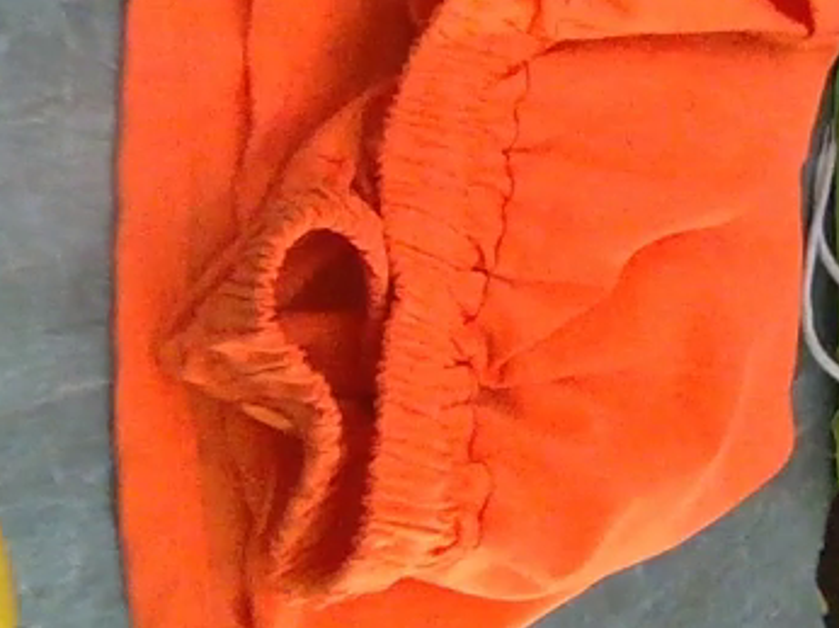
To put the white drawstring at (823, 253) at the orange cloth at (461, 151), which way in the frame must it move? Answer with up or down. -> up
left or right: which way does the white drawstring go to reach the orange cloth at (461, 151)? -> left
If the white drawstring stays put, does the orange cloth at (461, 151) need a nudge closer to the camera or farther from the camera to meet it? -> farther
